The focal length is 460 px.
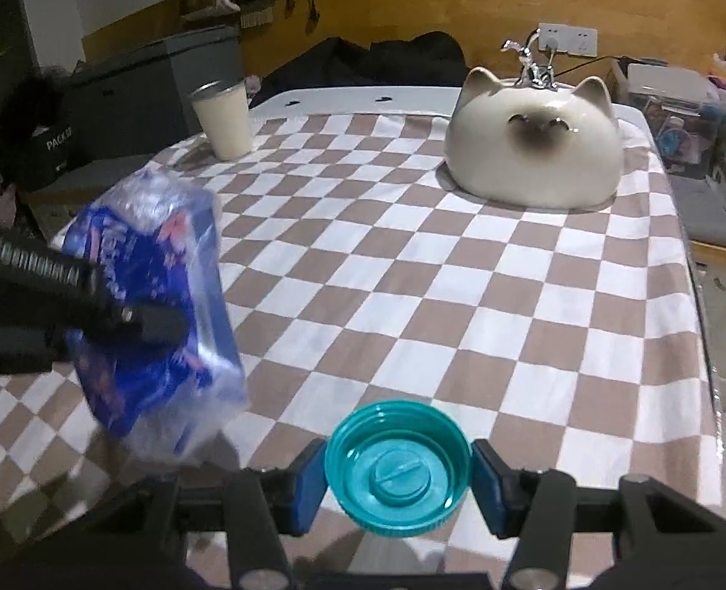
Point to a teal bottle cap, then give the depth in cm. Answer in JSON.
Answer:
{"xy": [398, 477], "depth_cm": 12.3}

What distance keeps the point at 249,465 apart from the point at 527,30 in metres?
1.31

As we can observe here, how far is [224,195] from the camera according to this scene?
50.2 centimetres

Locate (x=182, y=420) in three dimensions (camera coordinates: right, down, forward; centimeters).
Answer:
(-7.3, 4.8, 17.0)

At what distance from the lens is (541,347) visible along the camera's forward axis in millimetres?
262

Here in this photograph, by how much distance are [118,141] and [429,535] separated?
1710 mm

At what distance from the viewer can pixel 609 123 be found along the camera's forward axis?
0.34 meters

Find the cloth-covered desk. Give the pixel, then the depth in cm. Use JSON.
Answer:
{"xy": [672, 340], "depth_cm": 23.7}

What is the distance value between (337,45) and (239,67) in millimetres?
560

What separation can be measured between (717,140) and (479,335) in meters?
0.92

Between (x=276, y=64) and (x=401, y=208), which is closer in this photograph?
(x=401, y=208)

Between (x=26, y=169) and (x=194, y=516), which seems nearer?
(x=194, y=516)

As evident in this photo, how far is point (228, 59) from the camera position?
1397mm

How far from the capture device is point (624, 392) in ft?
0.73

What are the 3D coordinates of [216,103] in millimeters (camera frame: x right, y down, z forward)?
(-190, -247, 534)

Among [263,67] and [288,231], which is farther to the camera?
[263,67]

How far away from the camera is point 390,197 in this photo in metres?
0.43

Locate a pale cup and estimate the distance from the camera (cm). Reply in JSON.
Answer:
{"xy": [225, 120], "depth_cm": 55.6}

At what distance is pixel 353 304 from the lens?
0.32 meters

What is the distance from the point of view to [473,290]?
0.31m
